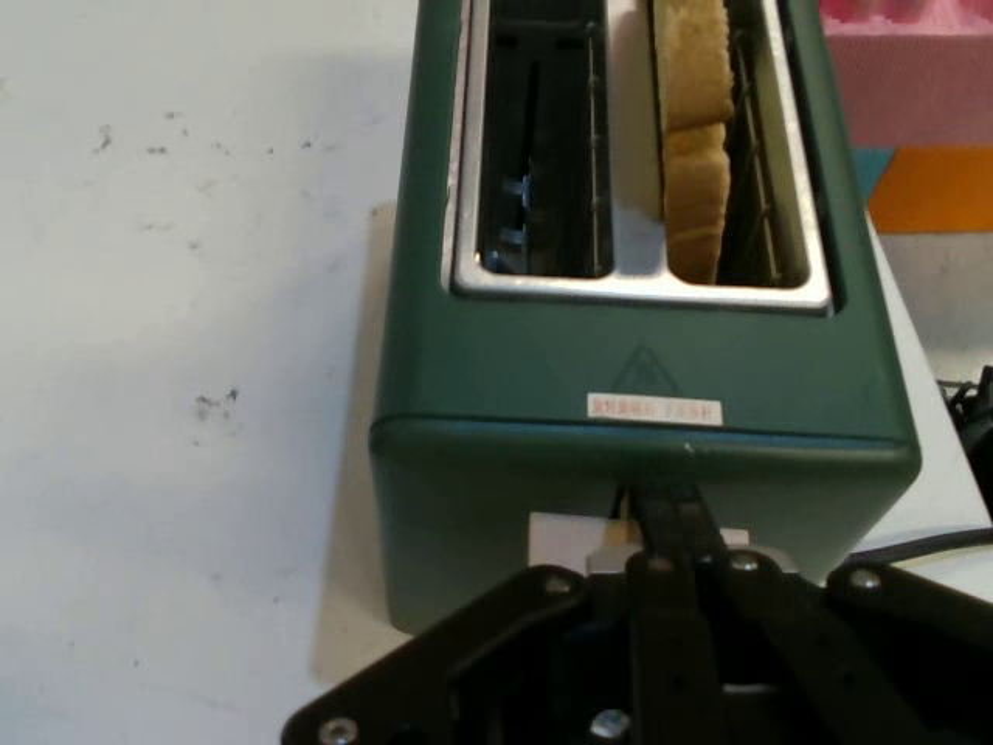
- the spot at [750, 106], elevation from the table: 0.14 m
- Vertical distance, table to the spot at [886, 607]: 0.21 m
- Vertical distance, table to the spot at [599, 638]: 0.21 m
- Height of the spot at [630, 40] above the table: 0.16 m
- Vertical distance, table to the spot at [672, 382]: 0.16 m
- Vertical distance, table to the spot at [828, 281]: 0.15 m
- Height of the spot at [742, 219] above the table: 0.13 m
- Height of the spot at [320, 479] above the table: 0.00 m
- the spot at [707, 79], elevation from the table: 0.20 m
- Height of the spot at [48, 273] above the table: 0.00 m
